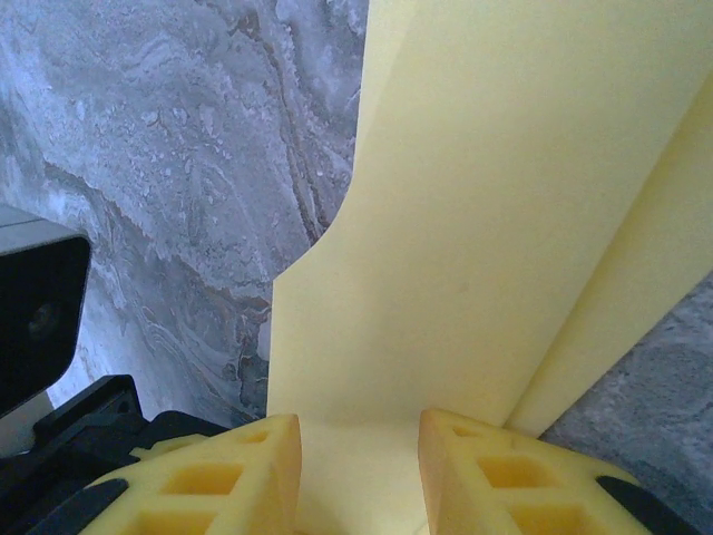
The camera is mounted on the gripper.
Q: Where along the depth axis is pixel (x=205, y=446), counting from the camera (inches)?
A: 2.9in.
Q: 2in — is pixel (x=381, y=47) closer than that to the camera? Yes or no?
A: No.
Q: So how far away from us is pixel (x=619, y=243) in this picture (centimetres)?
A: 6.5cm.
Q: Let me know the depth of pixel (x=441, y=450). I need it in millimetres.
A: 74mm.
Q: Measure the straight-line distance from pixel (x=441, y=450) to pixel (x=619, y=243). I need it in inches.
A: 1.7in.
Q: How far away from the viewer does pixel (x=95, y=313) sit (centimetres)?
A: 25.1cm.
